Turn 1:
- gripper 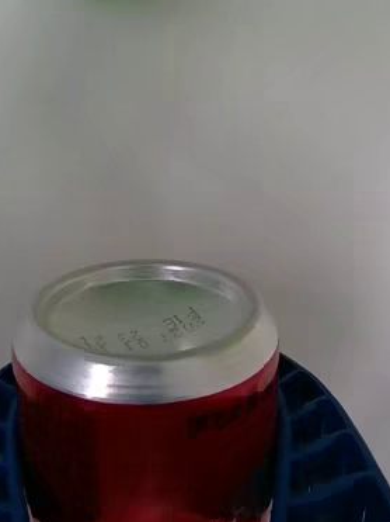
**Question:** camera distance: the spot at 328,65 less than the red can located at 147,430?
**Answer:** nope

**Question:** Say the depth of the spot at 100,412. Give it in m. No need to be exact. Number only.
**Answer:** 0.10

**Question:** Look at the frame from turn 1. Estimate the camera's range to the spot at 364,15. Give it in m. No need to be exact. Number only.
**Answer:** 0.16

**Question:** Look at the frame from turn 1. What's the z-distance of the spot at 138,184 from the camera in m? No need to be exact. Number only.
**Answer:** 0.15

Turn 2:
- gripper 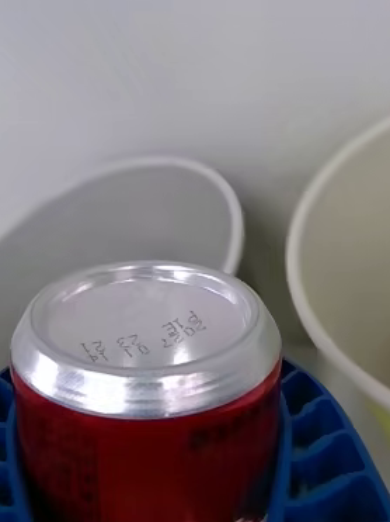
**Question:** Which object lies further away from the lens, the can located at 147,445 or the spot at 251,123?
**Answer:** spot at 251,123

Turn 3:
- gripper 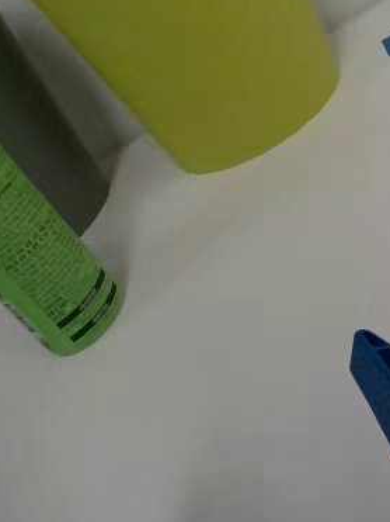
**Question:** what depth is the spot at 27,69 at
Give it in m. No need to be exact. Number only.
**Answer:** 0.46

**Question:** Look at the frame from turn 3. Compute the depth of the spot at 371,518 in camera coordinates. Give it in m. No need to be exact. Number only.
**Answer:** 0.19

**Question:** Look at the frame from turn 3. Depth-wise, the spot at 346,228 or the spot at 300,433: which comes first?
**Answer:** spot at 300,433

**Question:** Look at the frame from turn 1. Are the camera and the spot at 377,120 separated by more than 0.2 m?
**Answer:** nope

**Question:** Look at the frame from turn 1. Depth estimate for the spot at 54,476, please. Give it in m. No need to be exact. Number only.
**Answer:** 0.10

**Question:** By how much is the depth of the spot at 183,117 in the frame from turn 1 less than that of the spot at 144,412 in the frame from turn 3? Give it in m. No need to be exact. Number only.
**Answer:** 0.13

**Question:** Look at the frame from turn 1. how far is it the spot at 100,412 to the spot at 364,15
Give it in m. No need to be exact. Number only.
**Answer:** 0.14

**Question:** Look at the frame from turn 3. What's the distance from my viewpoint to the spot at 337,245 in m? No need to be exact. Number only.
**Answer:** 0.29

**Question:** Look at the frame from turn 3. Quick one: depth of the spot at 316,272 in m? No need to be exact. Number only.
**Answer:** 0.29

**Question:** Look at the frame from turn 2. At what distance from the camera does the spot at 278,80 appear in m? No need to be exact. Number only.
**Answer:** 0.32

